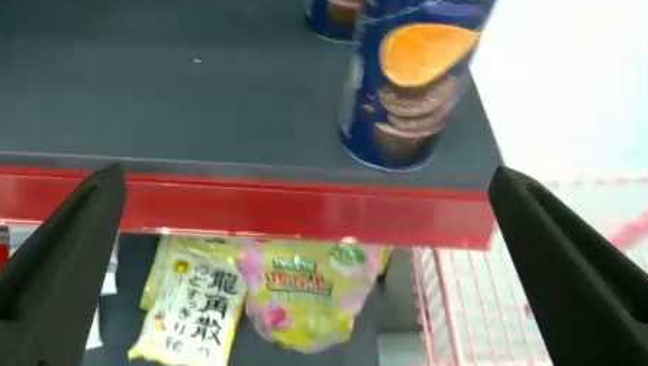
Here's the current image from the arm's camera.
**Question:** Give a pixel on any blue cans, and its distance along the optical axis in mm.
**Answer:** (424,54), 244 mm

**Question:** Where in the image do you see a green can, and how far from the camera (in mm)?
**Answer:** Not in the image

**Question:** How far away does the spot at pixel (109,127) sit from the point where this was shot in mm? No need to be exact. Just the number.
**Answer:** 310

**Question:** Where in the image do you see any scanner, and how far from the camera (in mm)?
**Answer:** Scanner not found

